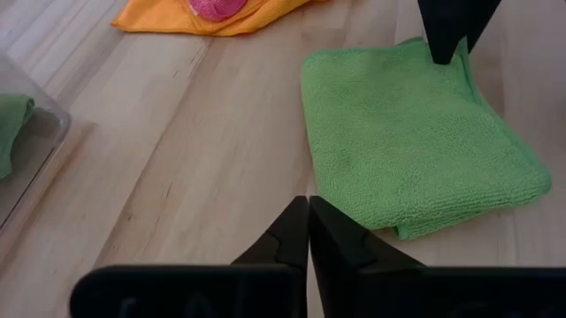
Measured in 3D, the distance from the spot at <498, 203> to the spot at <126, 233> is 265 millimetres.
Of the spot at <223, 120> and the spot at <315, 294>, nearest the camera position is the spot at <315, 294>.
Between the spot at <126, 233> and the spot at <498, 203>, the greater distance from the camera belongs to the spot at <126, 233>.
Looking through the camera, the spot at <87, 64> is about 319 millimetres away.
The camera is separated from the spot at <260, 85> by 278 millimetres.
